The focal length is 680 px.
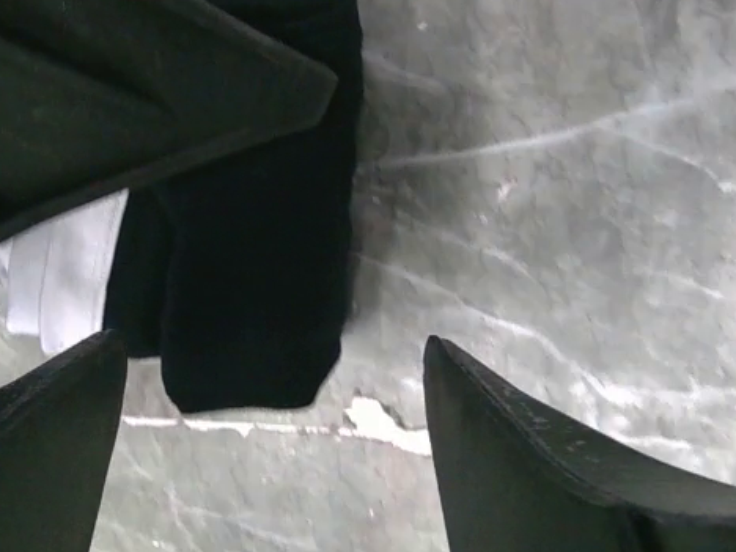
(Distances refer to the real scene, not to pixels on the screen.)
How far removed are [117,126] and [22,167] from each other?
0.019 m

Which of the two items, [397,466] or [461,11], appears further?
[397,466]

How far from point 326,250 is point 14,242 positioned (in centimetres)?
9.8

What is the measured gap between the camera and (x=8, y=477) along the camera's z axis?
0.282 feet

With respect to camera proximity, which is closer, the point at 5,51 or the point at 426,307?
the point at 5,51

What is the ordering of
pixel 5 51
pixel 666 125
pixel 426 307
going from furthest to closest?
pixel 426 307 > pixel 666 125 > pixel 5 51

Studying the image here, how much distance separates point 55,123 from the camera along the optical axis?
0.401 ft

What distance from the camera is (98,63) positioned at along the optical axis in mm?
123

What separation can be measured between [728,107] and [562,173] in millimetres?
38

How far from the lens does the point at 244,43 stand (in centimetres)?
13.7

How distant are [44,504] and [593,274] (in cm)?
13.5

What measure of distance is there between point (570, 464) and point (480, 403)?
2.4 centimetres

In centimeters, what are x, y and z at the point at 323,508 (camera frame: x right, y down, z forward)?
(-1.5, 7.3, 21.4)

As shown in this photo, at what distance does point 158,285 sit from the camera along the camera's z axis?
187mm

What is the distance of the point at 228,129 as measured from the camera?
141 millimetres

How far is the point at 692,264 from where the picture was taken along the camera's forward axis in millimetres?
171

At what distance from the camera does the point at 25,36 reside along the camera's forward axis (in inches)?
4.51

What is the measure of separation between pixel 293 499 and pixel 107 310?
0.084 metres

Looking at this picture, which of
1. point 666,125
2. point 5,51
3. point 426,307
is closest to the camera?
point 5,51

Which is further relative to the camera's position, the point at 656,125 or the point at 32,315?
the point at 32,315

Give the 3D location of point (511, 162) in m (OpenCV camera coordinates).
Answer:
(0.035, -0.028, 0.172)

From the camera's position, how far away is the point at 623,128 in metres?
0.165

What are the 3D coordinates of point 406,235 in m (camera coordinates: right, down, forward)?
(0.010, -0.011, 0.183)
